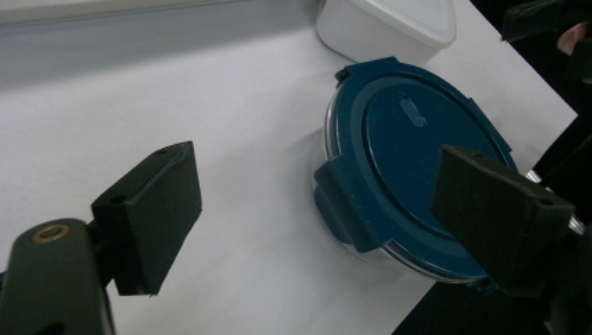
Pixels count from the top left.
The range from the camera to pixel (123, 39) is 8.6 in.
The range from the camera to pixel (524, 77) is 18.1 in.
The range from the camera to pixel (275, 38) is 11.1 in.
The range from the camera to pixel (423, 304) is 8.5 in.
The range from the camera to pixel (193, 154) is 3.9 in.
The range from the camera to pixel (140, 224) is 2.8 in.
